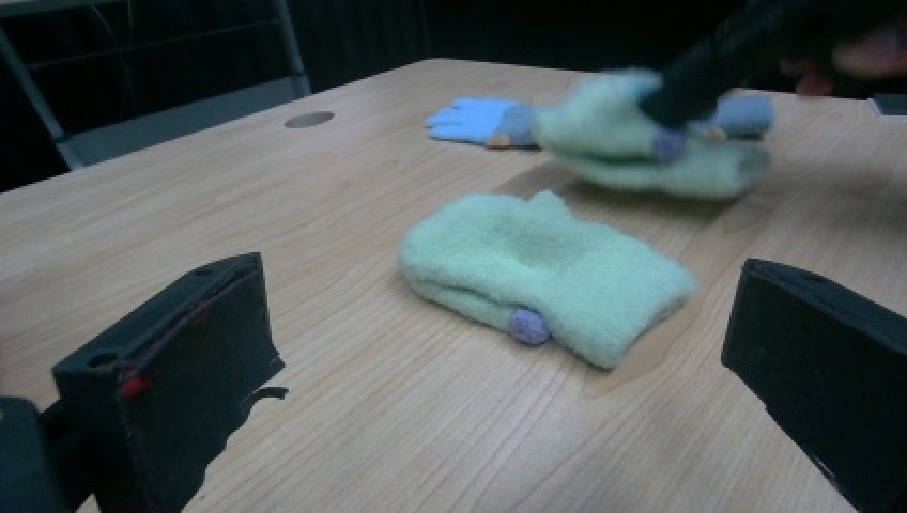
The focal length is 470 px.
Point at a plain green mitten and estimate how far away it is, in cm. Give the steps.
Pixel: (537, 272)
Edges: (427, 218), (657, 322)
Apparent size = √((657 − 427)² + (322 − 218)²) = 252 px
True size ≈ 10.6 cm
Depth = focal length × true size ÷ apparent size = 470 × 10.6 ÷ 252 = 19.8 cm
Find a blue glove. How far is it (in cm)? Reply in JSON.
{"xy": [488, 122], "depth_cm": 36.9}
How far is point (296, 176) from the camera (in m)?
0.346
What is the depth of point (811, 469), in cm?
13.0
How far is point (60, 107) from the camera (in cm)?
136.7
